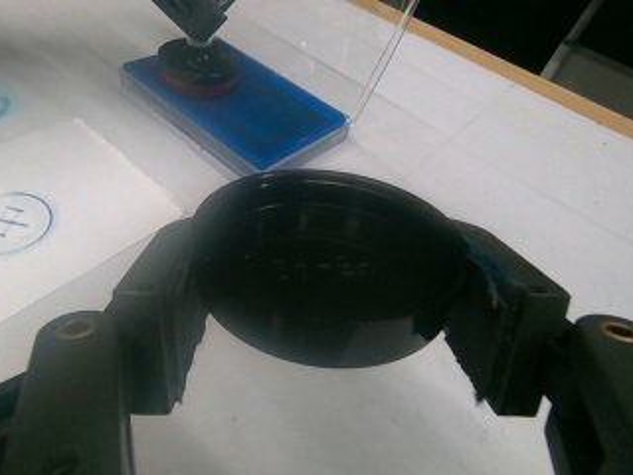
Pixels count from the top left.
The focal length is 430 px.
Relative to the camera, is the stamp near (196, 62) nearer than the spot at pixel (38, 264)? nope
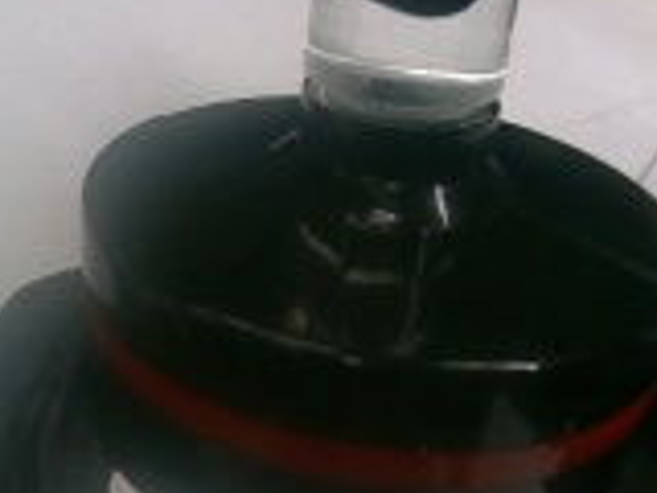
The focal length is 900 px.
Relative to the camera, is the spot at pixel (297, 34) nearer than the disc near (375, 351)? nope
